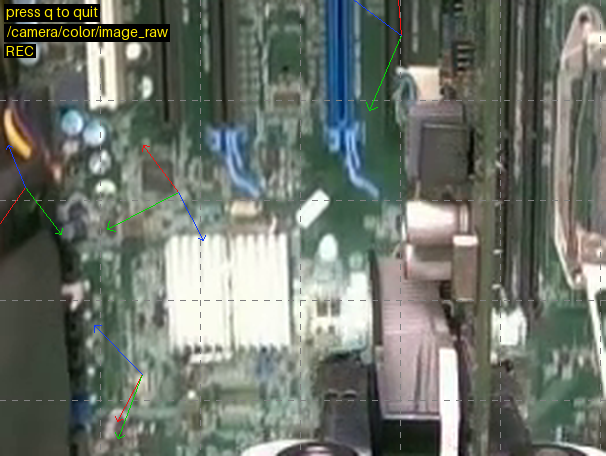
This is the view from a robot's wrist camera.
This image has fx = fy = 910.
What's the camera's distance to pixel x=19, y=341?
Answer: 11.4 inches
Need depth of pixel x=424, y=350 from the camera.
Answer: 5.3 inches
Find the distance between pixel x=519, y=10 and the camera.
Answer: 12.3 inches
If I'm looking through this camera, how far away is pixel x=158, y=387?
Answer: 14.0 inches
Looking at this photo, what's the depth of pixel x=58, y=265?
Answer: 13.4 inches
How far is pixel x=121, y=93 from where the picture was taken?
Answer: 12.5 inches
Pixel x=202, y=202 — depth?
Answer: 13.3 inches
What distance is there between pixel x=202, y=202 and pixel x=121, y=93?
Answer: 2.0 inches
